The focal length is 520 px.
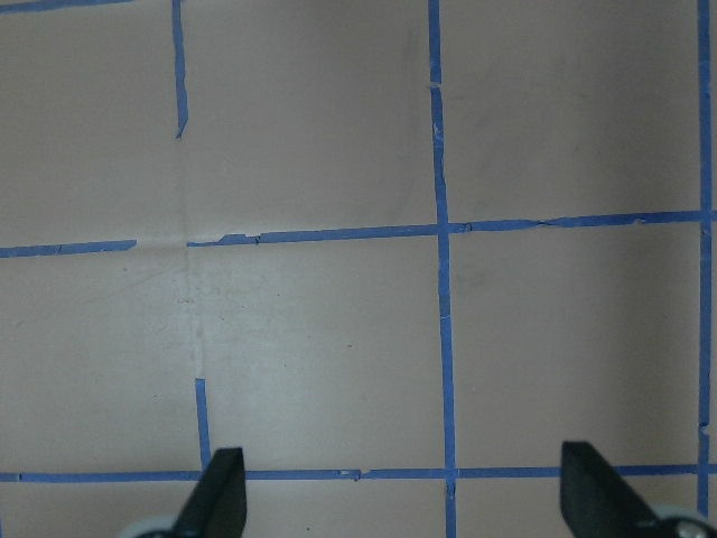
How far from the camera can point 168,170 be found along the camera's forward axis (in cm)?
50.8

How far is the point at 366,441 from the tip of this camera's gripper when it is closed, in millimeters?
373

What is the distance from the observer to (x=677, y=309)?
0.48 m

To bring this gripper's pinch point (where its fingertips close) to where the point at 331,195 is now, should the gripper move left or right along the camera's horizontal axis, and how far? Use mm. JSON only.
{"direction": "left", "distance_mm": 40}

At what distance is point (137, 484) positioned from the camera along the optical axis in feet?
1.77

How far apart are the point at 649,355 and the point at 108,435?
0.54 metres

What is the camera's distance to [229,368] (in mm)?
521

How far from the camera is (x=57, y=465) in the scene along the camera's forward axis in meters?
0.55

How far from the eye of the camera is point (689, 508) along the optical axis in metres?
0.49

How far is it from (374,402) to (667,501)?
295 mm

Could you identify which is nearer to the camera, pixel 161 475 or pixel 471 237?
pixel 471 237

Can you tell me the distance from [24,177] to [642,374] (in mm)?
633

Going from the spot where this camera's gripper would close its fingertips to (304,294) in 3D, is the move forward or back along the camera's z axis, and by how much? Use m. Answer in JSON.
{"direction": "forward", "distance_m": 0.348}

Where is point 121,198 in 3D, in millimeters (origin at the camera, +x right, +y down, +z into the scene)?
(-236, -69, 515)

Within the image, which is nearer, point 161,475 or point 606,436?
point 606,436

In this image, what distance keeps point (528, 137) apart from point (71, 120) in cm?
44.1

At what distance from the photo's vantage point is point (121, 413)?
535mm

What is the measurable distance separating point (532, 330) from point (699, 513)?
24.0 centimetres

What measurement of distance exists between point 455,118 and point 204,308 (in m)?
0.30

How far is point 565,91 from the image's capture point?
1.543 ft

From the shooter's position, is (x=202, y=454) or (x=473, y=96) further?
(x=202, y=454)

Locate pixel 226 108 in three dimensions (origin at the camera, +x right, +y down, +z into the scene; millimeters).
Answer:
(-128, -154, 498)

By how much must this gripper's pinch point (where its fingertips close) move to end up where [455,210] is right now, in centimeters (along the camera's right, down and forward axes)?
(7.7, -11.3, 32.8)

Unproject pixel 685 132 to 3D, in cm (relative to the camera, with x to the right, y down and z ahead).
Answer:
(29.0, -12.2, 46.5)

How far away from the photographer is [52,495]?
1.807 ft
